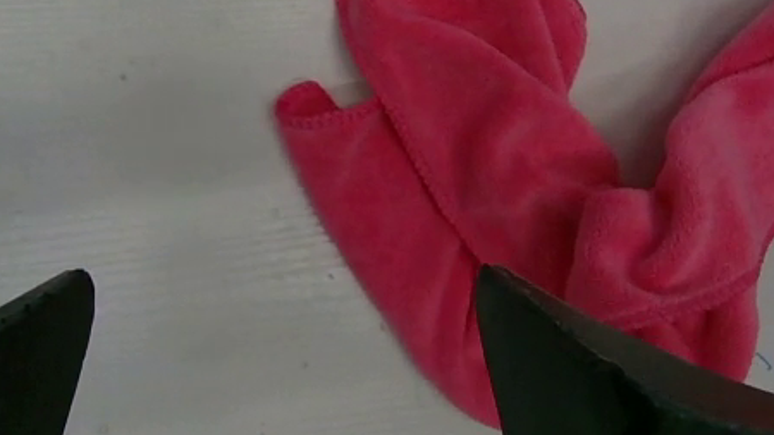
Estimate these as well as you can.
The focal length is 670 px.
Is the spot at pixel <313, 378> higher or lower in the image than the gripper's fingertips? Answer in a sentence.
In the image, the spot at pixel <313, 378> appears lower than the gripper's fingertips.
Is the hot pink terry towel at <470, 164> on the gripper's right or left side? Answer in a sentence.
The hot pink terry towel at <470, 164> is positioned to the gripper's right.
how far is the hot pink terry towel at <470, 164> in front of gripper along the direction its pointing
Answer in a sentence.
Looking down the gripper's axis, the fingertips are behind the hot pink terry towel at <470, 164> by 3.6in.
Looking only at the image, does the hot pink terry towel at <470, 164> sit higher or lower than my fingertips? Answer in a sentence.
In the image, the hot pink terry towel at <470, 164> appears higher than the fingertips.
